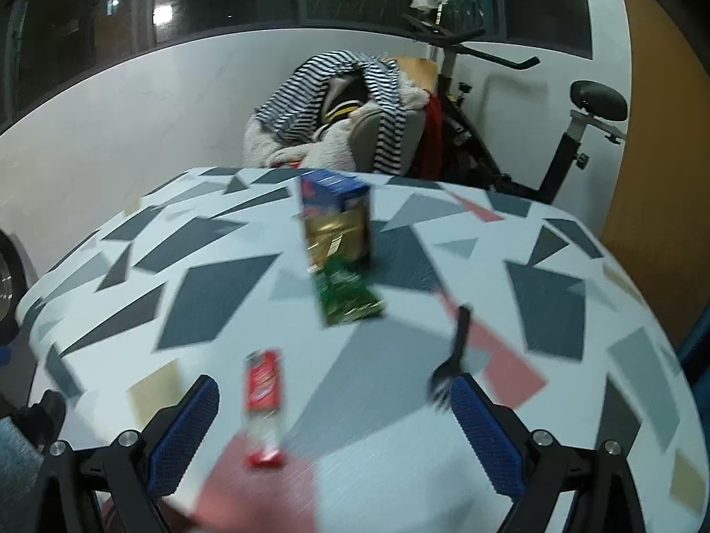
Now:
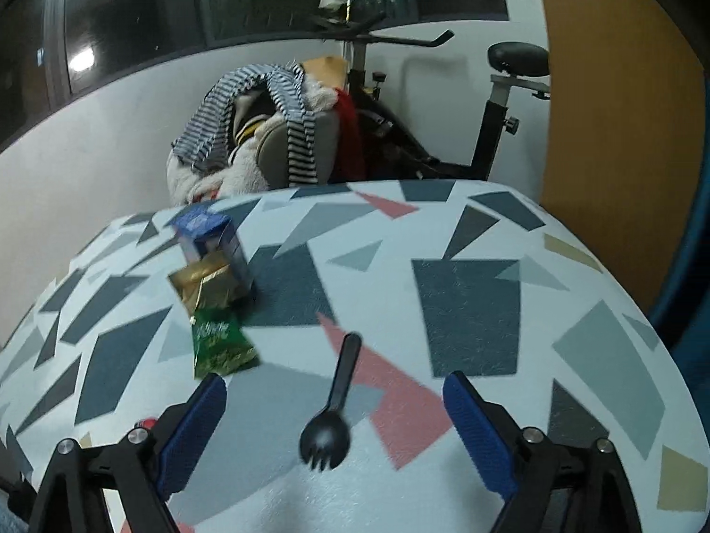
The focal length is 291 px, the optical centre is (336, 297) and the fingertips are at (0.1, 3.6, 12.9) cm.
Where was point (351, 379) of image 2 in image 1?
[465, 341]
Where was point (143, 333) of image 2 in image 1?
[246, 273]
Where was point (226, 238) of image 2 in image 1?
[365, 201]
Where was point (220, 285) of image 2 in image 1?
[356, 239]
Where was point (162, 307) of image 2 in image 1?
[268, 253]
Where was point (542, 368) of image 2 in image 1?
[599, 363]
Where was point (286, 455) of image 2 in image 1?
[415, 395]
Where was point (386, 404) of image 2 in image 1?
[494, 365]
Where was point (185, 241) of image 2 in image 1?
[319, 195]
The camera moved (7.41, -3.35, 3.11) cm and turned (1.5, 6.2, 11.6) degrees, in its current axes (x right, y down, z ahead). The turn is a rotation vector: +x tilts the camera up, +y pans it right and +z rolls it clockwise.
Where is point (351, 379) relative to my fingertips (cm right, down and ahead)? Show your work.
Match in image 1: (465, 341)
Lens distortion: too large to triangulate
Depth by eye ≈ 18.8 cm
Right of the camera ≈ 1.0 cm
Down from the camera ≈ 5.5 cm
From the fingertips = (right, down, depth) - fingertips = (1.0, 5.5, 18.8) - (0.1, 3.6, 12.9) = (0.9, 1.9, 5.9) cm
Is that point where the fingertips would close? no
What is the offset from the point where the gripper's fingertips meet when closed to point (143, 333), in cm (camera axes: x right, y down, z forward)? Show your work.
Match in image 1: (246, 273)
Lens distortion: too large to triangulate
Depth by eye ≈ 25.2 cm
Right of the camera ≈ -20.0 cm
Down from the camera ≈ 3.8 cm
From the fingertips = (right, down, depth) - fingertips = (-20.0, 3.8, 25.2) - (0.1, 3.6, 12.9) = (-20.1, 0.2, 12.3) cm
Is that point where the fingertips would close? no
